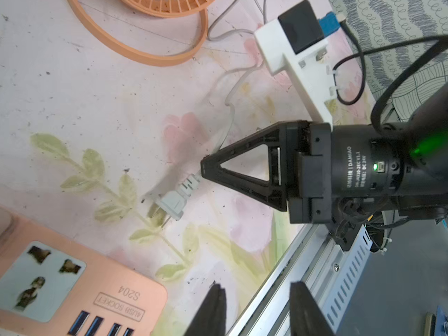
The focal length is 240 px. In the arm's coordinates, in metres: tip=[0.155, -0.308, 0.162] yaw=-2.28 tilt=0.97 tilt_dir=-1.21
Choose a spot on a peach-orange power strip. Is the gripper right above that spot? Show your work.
Peach-orange power strip: pixel (34, 277)
Where the gripper would land: (160, 272)
Error right in the picture ≈ -0.081 m
Error up in the picture ≈ 0.002 m
Picture right, in the arm's axes = (cos(yaw), sin(yaw)) = (cos(-2.28), sin(-2.28)) = (-0.651, -0.759)
Picture up, in the arm's axes = (-sin(yaw), cos(yaw)) = (0.759, -0.651)
Move = error right * picture right + error up * picture up = -0.081 * (-0.651, -0.759) + 0.002 * (0.759, -0.651) = (0.054, 0.060) m
Goal = tip + move = (0.155, -0.308) + (0.054, 0.060) = (0.209, -0.248) m
Distance to move = sqrt(0.054^2 + 0.060^2) = 0.081 m
Lined up (within 0.02 m)? 0.081 >= 0.02, so no
